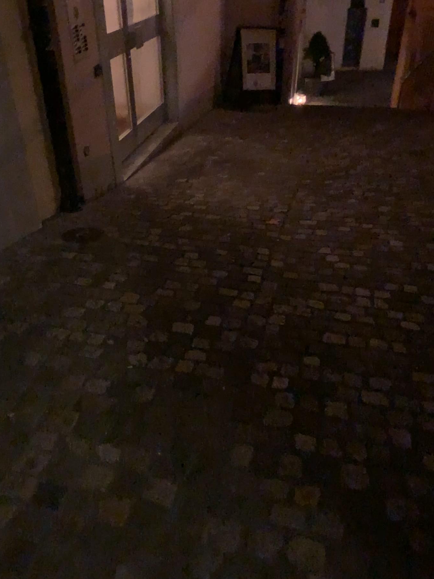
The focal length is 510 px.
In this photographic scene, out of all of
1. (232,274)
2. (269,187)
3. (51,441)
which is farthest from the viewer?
(269,187)

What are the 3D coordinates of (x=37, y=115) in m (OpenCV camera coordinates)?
(-1.12, -1.09, 3.17)

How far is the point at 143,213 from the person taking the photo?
3.66 m

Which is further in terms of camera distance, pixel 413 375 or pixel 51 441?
pixel 413 375

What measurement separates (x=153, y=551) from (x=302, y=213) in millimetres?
2900

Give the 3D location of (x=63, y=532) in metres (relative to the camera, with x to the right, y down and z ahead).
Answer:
(-0.40, 0.64, 1.33)

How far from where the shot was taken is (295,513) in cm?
143

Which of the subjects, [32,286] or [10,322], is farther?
[32,286]

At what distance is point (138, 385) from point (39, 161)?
198 centimetres

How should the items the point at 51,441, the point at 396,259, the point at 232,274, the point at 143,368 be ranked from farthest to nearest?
the point at 396,259 → the point at 232,274 → the point at 143,368 → the point at 51,441

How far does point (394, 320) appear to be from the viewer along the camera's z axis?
2.42 metres

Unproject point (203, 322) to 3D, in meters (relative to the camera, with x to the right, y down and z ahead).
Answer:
(-0.06, 0.15, 2.33)

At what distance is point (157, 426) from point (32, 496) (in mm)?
443

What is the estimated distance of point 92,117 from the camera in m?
3.70

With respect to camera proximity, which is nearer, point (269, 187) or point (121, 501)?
point (121, 501)

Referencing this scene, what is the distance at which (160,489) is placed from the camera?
58.5 inches

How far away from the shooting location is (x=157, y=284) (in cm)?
266

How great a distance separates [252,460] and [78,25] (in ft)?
10.0

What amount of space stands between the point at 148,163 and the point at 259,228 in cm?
195

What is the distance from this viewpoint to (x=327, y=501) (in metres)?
1.47

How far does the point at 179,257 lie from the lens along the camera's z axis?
299 centimetres

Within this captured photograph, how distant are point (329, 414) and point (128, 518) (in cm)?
79

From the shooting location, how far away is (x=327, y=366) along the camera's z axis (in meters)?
2.08
